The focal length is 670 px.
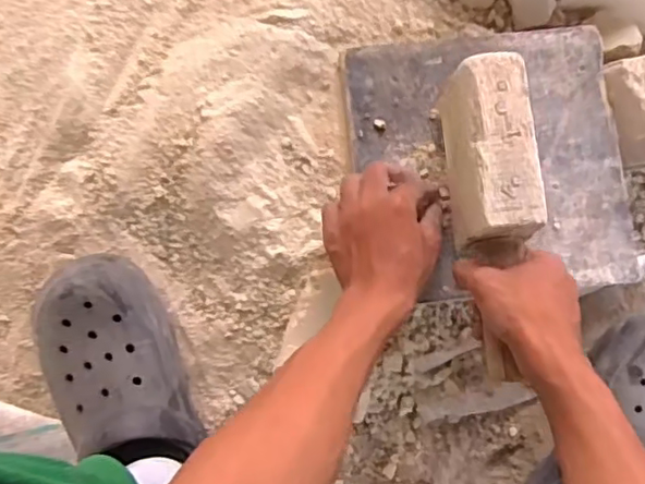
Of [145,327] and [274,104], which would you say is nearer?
[145,327]

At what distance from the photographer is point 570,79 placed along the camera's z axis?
2.072 ft

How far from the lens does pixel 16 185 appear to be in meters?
0.604

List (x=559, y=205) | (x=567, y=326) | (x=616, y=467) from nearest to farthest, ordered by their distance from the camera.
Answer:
(x=616, y=467) < (x=567, y=326) < (x=559, y=205)

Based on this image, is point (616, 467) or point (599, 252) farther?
point (599, 252)

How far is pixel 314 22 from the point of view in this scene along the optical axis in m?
0.632

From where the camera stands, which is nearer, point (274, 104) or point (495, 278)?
point (495, 278)

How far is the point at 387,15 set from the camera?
66.2 cm

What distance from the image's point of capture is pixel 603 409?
1.345 ft

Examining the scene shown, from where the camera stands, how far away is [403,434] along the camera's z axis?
651 mm

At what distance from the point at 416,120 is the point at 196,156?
20.1 cm

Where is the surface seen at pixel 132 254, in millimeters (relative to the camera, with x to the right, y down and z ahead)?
(-170, 12, 608)

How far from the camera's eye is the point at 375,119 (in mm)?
621

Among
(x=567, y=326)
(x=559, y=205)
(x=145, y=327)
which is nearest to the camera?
(x=567, y=326)

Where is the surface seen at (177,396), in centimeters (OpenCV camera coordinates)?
(-12.3, 13.1, 56.4)

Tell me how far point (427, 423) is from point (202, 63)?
39.6 centimetres

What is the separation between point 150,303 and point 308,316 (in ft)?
0.448

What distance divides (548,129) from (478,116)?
0.483 feet

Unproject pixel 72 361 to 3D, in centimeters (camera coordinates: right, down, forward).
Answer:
(-20.6, 9.9, 55.2)

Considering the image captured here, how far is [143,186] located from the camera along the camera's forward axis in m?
0.599

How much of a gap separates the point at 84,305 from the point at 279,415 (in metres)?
0.248

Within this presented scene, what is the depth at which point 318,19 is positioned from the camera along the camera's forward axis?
634 mm

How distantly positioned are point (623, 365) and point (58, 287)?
503 millimetres
